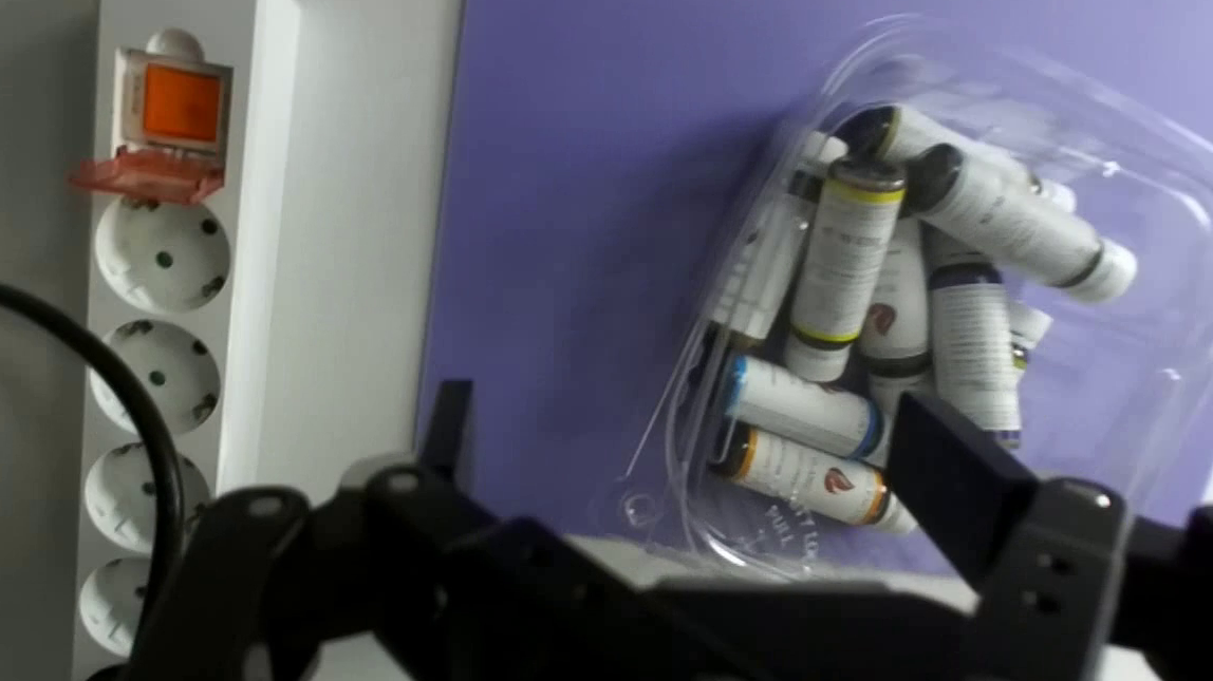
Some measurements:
The orange switch measures 2 centimetres across.
The orange switch appears at a camera distance of 23 centimetres.
